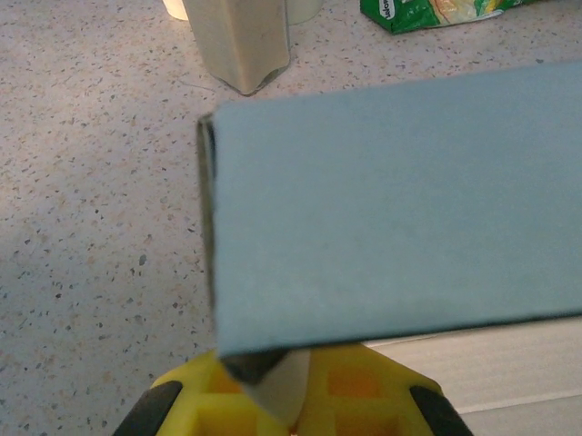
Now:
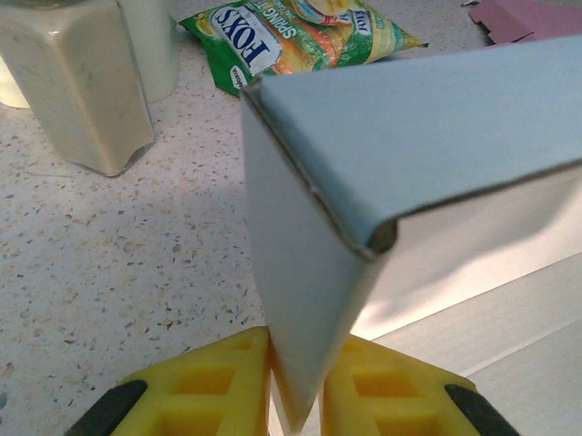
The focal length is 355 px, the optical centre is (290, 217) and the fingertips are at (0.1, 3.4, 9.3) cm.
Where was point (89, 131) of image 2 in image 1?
[232, 49]
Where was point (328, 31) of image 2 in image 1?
out of view
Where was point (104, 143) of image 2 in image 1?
[243, 62]
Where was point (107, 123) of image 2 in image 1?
[248, 44]
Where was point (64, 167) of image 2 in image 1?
[208, 80]
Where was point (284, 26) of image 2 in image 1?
out of view
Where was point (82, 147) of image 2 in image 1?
[224, 64]
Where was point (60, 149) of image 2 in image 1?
[207, 63]
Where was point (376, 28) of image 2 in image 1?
out of view
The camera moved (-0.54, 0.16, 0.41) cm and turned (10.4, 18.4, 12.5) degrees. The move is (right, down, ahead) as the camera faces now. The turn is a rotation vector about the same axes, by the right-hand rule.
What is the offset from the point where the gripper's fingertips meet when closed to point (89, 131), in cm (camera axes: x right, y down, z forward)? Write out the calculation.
Match in image 1: (232, 49)
Lens distortion: small
Without the rotation = (232, 49) rotated by (-10.4, -18.4, -12.5) degrees = (81, 137)
Shift in x = 81 - 89 = -8 px, too small to triangulate
Depth ≈ 17.2 cm
Right of the camera ≈ -9.9 cm
Down from the camera ≈ -4.2 cm
From the fingertips = (right, down, depth) - fingertips = (-9.9, -4.2, 17.2) - (0.1, 3.4, 9.3) = (-10.0, -7.6, 7.9) cm
Would the fingertips close on that exact spot? no
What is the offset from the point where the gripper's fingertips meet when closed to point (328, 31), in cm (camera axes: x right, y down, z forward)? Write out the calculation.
Match in image 1: out of view, so can't triangulate
Depth ≈ 26.1 cm
Right of the camera = (x - centre x) * depth / focal length = (328 - 290) * 26.1 / 355 = 2.8 cm
Down from the camera = (y - centre y) * depth / focal length = (31 - 217) * 26.1 / 355 = -13.7 cm
From the fingertips = (right, down, depth) - fingertips = (2.8, -13.7, 26.1) - (0.1, 3.4, 9.3) = (2.7, -17.1, 16.8) cm
Would the fingertips close on that exact spot? no
